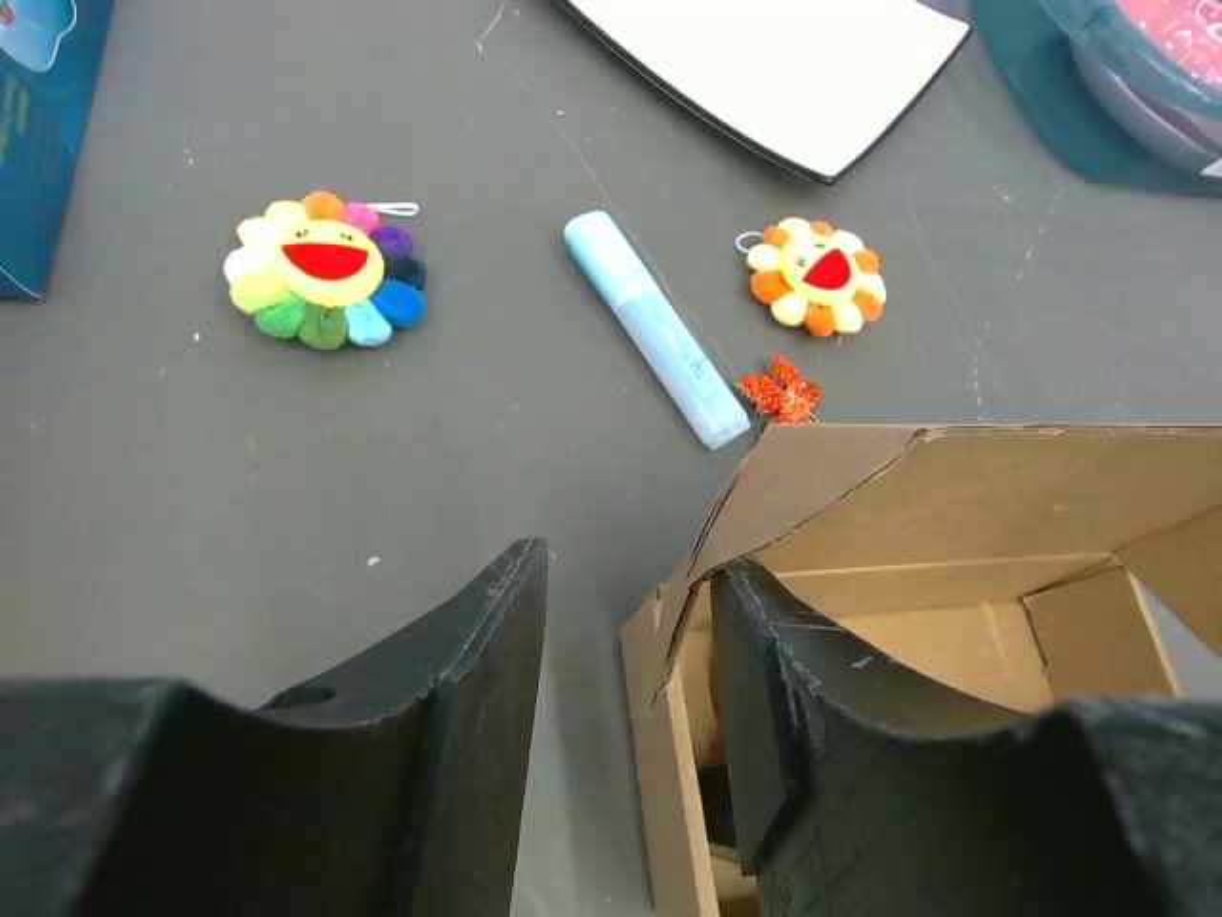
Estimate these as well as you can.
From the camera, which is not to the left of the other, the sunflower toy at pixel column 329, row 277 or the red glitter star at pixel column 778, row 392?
the red glitter star

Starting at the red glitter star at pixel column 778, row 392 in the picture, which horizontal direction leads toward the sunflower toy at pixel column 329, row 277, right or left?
left

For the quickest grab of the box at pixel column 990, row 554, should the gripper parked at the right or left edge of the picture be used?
right

